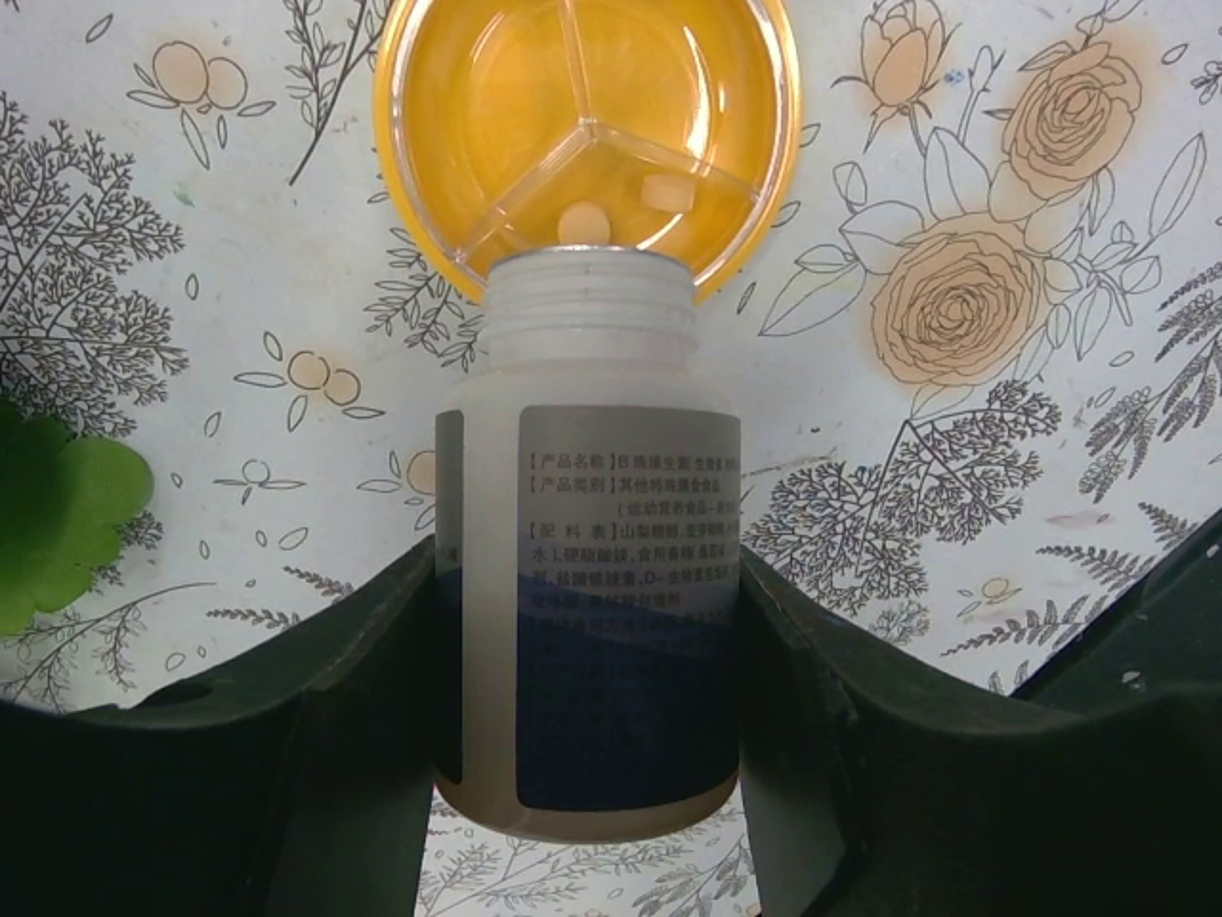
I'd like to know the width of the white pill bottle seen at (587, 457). ~4.5 centimeters
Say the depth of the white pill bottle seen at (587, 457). ~10.2 centimeters
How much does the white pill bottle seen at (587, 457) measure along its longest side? ~8.3 centimeters
